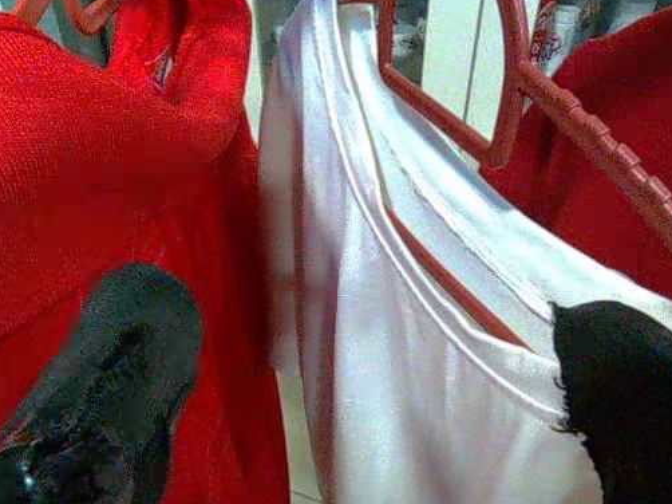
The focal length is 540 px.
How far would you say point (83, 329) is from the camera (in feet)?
0.249

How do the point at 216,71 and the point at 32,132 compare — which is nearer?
the point at 32,132

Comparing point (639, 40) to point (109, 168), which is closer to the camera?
point (109, 168)

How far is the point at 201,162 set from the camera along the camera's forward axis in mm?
220

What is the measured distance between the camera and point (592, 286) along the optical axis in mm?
179

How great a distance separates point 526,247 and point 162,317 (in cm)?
14.4

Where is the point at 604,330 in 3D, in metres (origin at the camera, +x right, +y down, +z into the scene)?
(0.044, 0.013, 0.088)

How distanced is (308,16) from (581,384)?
8.18 inches

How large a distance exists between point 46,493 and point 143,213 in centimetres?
16.0

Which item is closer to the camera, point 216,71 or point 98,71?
point 98,71

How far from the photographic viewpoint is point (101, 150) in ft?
0.516

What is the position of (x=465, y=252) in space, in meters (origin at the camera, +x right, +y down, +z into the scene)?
(0.049, 0.000, 0.203)

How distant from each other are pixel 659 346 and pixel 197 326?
0.246ft

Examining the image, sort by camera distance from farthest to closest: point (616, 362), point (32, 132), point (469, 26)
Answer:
point (469, 26), point (32, 132), point (616, 362)

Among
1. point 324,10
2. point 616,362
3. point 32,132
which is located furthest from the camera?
point 324,10

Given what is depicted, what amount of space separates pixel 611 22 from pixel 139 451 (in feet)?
2.432

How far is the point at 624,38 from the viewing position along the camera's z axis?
9.25 inches

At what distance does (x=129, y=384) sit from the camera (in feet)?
0.235

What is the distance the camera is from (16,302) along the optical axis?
147mm

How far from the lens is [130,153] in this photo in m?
0.169

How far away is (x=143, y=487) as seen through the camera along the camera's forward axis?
0.229ft

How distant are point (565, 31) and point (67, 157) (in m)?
0.682

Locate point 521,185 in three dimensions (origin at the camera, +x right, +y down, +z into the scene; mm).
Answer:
(102, -36, 295)
